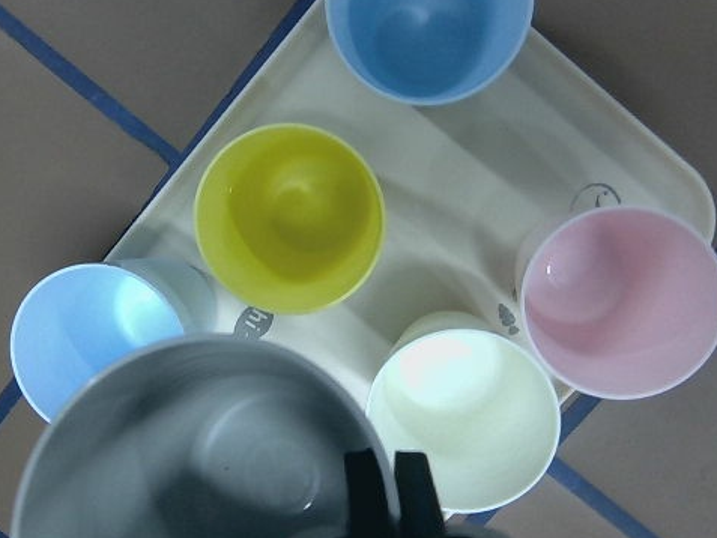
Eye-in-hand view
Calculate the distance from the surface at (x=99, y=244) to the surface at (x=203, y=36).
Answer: The distance separating the surface at (x=99, y=244) and the surface at (x=203, y=36) is roughly 121 millimeters.
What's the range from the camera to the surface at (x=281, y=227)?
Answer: The depth of the surface at (x=281, y=227) is 347 millimeters.
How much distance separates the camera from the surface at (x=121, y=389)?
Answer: In this image, the depth of the surface at (x=121, y=389) is roughly 165 millimeters.
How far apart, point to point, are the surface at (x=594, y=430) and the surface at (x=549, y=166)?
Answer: A string stretched from the surface at (x=594, y=430) to the surface at (x=549, y=166) would measure 138 millimeters.
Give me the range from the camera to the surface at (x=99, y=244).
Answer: From the lens, the surface at (x=99, y=244) is about 363 millimeters away.
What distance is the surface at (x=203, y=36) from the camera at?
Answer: The depth at the surface at (x=203, y=36) is 342 millimeters.
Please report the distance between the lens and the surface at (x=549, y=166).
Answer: Seen from the camera, the surface at (x=549, y=166) lies at a depth of 339 millimeters.
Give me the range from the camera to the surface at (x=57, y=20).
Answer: By my estimate, the surface at (x=57, y=20) is 345 millimeters from the camera.
